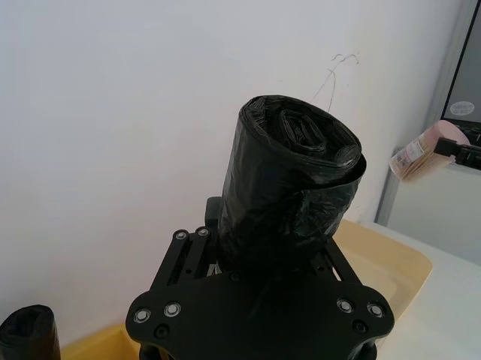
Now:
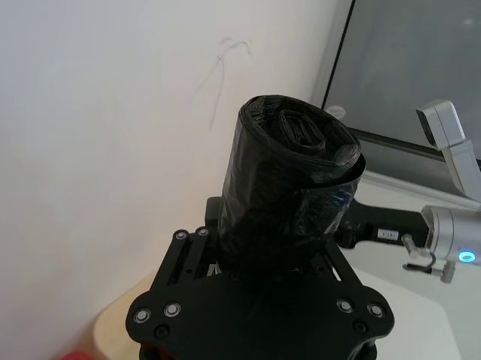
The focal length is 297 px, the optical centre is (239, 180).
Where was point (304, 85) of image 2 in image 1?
[423, 85]
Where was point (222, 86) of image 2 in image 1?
[334, 93]
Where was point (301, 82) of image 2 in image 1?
[420, 82]
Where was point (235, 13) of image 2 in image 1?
[344, 34]
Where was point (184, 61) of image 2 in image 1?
[303, 77]
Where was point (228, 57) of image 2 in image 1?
[338, 69]
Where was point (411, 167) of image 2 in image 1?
out of view
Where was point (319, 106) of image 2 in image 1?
[444, 104]
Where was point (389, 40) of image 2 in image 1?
out of view
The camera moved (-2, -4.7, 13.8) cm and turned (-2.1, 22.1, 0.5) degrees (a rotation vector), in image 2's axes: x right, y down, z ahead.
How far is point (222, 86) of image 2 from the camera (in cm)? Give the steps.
Match in image 1: (334, 93)
Lens distortion: small
Corrected for the turn = (334, 93) rotated by (2.1, -22.1, -0.5) degrees = (216, 85)
Parallax in x = 216 − 222 = -6 px, too small to triangulate
Depth by eye ≈ 50.5 cm
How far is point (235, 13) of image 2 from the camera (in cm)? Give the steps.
Match in image 1: (344, 34)
Lens distortion: small
Corrected for the turn = (344, 34) rotated by (2.1, -22.1, -0.5) degrees = (225, 28)
Parallax in y = 28 − 13 = 15 px
Pixels from centre = 28 − 180 = -152 px
Depth = (focal length × move down − pixels from centre × move ahead) / parallax = (297 × (-4.7) − (-152) × 13.8) / 15 = (-1395.9 − (-2097.6)) / 15 = 701.7 / 15 = 46.8 cm
